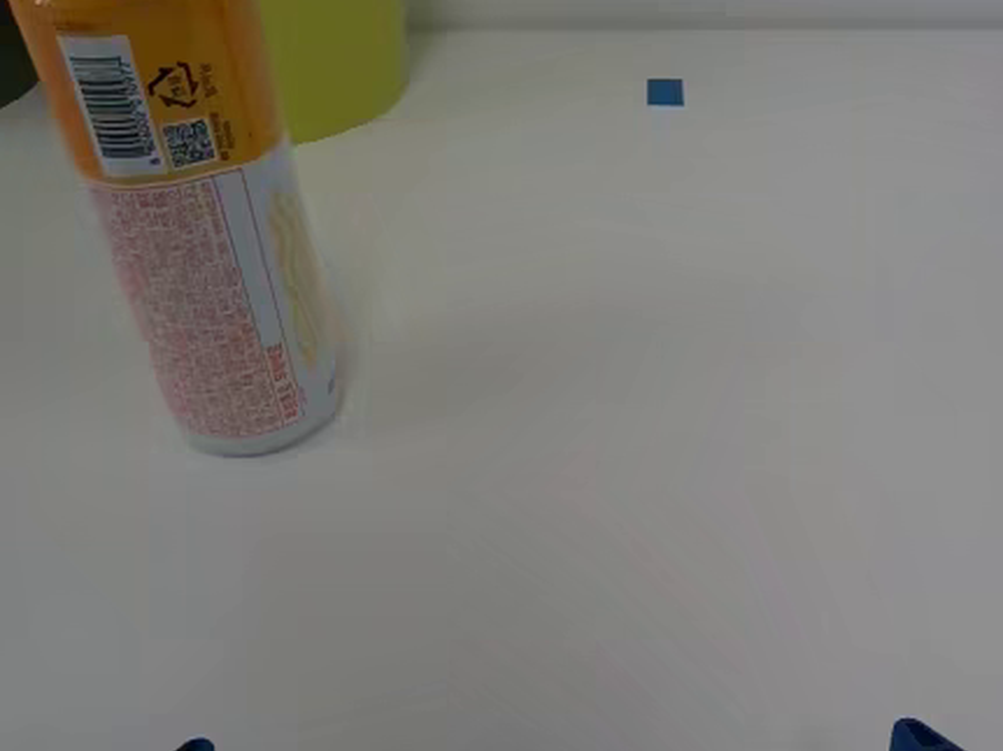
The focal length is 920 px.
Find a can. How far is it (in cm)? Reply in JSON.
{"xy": [152, 59], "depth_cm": 19.1}
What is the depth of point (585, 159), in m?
0.425
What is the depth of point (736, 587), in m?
0.235
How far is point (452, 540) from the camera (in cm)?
24.9
